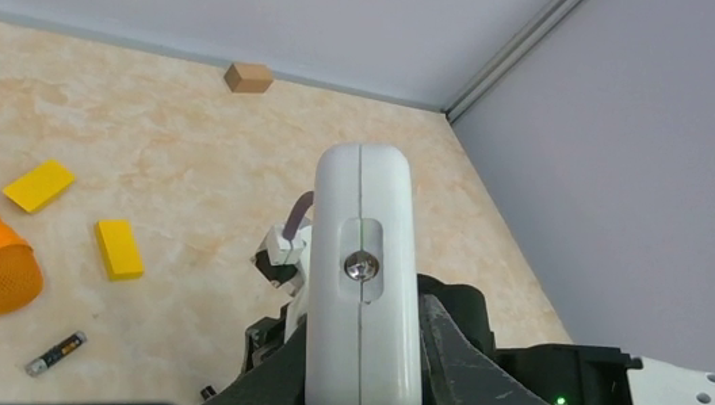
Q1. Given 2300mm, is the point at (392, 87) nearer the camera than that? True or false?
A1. true

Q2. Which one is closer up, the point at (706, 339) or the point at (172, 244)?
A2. the point at (172, 244)

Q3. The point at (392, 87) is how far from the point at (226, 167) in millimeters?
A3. 402mm

